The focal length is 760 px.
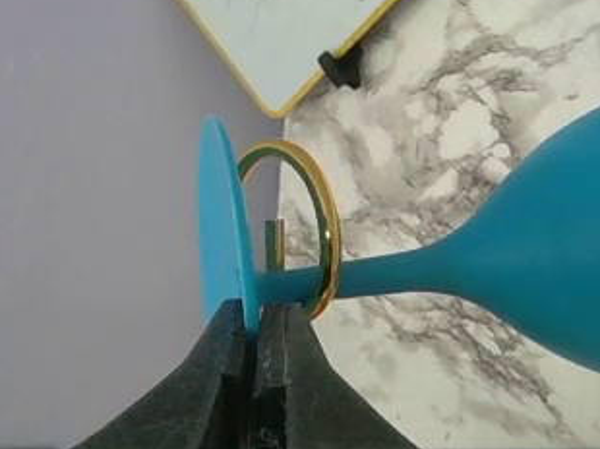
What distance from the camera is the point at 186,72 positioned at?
746 millimetres

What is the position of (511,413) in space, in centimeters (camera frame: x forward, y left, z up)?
(47.7, -13.3, -11.8)

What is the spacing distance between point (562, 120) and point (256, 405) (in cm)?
40.3

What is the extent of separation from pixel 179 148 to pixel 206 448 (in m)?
0.685

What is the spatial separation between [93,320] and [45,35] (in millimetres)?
265

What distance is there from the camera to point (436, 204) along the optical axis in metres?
0.549

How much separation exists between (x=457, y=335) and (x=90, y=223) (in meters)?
0.365

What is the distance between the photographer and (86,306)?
2.341ft

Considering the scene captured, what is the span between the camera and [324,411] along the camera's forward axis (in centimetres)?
9.2

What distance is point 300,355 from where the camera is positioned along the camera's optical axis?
113 millimetres

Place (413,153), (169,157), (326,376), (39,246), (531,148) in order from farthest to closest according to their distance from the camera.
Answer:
(169,157)
(39,246)
(413,153)
(531,148)
(326,376)

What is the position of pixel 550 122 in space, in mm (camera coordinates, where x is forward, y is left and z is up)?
(461, -152, 62)

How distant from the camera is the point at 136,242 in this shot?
734 millimetres

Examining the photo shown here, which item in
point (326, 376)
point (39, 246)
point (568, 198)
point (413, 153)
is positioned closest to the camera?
point (326, 376)

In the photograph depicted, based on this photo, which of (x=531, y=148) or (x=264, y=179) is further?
(x=264, y=179)

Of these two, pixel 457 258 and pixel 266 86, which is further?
pixel 266 86

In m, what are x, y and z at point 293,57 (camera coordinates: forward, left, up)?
(0.655, 0.006, 0.144)

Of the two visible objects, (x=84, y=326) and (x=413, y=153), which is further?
(x=84, y=326)

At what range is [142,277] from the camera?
73.8 cm

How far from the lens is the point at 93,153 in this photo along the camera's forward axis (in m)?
0.708

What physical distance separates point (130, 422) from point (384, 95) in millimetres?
544

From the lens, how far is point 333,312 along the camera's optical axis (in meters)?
0.661

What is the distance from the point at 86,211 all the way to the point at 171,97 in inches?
5.42
